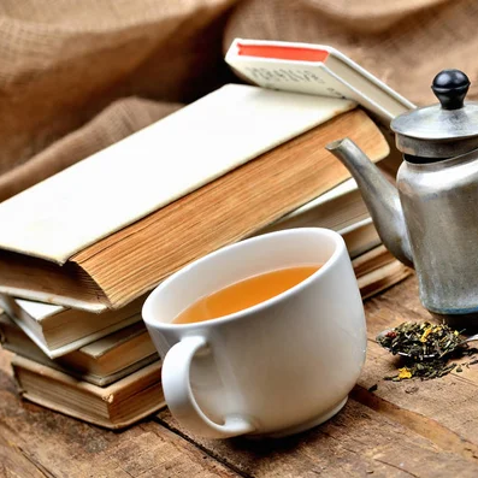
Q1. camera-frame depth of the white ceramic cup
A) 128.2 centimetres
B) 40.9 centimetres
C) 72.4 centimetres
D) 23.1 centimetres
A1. C) 72.4 centimetres

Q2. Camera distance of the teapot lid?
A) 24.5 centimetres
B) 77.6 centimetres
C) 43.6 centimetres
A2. B) 77.6 centimetres

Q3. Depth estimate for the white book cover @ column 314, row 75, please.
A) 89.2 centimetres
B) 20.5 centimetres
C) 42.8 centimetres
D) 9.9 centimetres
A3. A) 89.2 centimetres

